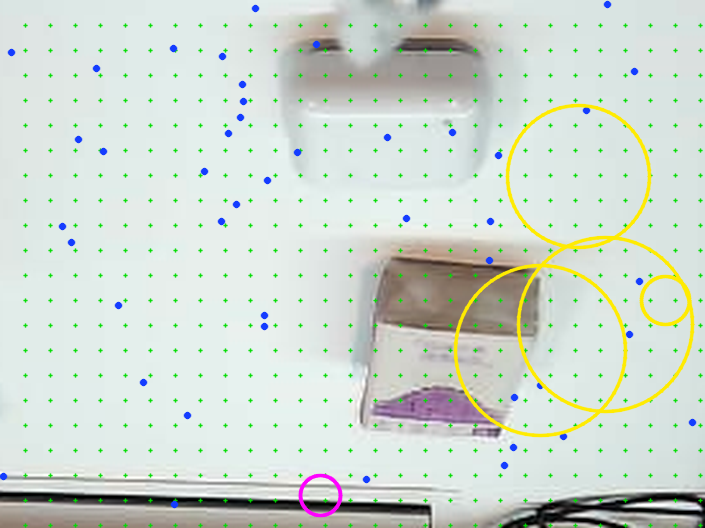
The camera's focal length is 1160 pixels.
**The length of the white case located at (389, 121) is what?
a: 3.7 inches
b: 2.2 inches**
b

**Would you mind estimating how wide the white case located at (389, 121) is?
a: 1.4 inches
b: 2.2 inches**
a

